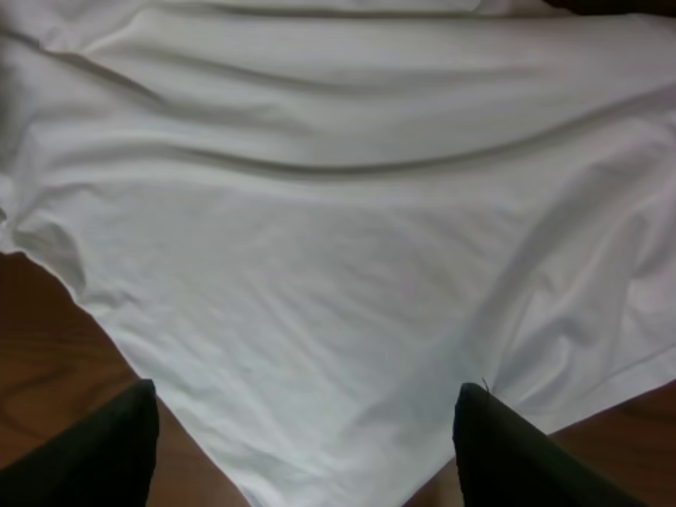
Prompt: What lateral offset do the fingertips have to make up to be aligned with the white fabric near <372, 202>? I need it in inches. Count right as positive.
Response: 1.8

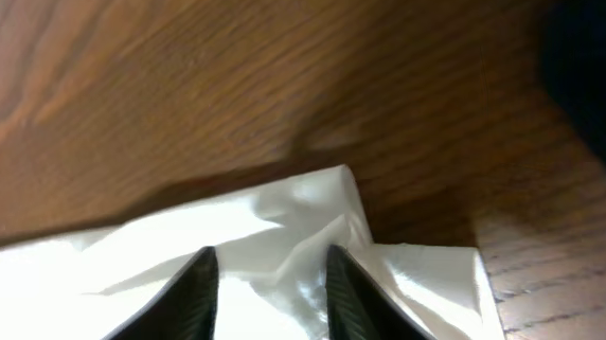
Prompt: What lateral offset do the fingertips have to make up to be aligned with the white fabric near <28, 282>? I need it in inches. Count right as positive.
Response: -6.2

